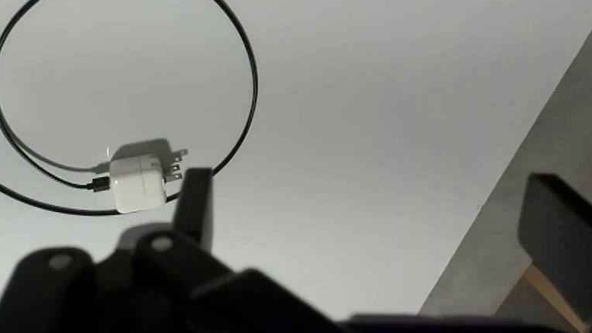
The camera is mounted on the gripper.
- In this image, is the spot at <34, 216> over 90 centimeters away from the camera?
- No
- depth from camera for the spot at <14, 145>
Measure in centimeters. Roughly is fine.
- I'd estimate 46 centimeters.
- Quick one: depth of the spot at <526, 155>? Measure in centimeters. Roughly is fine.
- The camera is 68 centimeters from the spot at <526, 155>.
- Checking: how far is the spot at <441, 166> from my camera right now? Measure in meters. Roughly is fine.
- Close to 0.64 meters.
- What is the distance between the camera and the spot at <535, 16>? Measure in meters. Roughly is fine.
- Approximately 0.56 meters.
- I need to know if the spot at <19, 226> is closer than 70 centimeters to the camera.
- Yes
